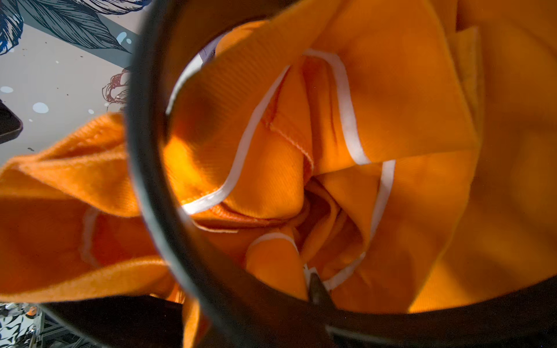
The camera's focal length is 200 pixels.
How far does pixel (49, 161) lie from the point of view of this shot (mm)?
roughly 68 millimeters

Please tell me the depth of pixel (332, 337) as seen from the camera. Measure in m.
roughly 0.061 meters

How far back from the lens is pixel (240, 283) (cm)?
roughly 7.0 centimeters

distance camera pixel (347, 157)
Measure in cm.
roughly 11.7 centimeters

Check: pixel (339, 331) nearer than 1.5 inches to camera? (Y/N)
N

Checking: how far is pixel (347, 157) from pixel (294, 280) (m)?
roughly 0.070 meters

